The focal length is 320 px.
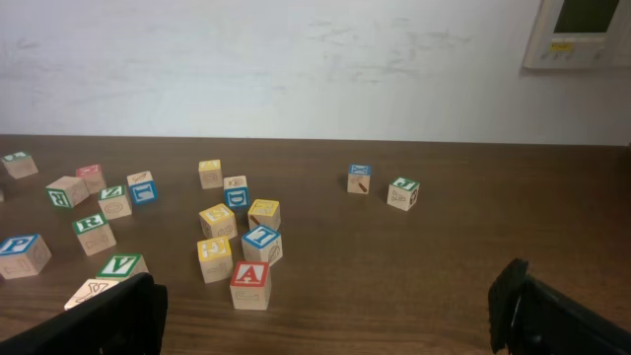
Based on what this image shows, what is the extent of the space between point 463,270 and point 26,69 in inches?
31.40

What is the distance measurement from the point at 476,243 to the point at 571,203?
0.617 ft

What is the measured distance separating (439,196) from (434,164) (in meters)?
0.106

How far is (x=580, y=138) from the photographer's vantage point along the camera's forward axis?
1.994 ft

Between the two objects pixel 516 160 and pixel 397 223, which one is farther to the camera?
pixel 516 160

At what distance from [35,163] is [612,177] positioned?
3.131ft

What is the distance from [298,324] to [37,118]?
0.698 meters

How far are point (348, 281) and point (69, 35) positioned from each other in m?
0.630

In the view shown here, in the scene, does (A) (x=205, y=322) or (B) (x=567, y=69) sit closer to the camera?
(A) (x=205, y=322)

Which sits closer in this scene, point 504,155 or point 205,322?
point 205,322

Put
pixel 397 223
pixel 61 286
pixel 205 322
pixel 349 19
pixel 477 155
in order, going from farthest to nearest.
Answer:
1. pixel 477 155
2. pixel 349 19
3. pixel 397 223
4. pixel 61 286
5. pixel 205 322

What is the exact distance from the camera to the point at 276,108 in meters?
0.608

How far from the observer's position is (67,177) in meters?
0.436

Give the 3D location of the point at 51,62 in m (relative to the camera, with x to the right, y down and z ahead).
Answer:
(-0.481, -0.210, 0.583)

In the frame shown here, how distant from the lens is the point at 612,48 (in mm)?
514

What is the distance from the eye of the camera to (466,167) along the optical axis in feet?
1.750

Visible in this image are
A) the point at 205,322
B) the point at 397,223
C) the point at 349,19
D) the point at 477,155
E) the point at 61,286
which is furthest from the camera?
the point at 477,155

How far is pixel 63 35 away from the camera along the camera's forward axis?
558mm

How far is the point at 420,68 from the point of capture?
0.558 meters

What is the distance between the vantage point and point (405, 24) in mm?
523

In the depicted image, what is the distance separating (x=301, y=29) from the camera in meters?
0.535

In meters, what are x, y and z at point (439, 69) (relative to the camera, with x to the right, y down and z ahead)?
(0.221, -0.187, 0.556)

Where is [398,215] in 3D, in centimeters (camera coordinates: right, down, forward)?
(11.2, 5.0, 41.6)
